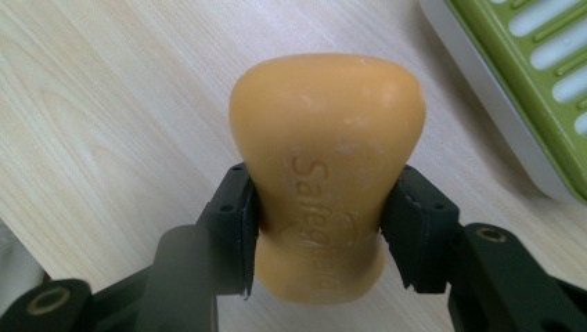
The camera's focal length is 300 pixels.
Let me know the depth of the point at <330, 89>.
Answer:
About 66 mm
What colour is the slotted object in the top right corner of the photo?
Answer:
Green and white
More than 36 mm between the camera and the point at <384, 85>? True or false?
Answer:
True
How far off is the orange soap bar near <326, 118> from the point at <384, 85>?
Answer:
About 15 mm
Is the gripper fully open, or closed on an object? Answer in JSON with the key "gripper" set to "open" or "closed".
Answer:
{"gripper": "closed"}
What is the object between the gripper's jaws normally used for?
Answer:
It is soap, used for washing hands and the body.
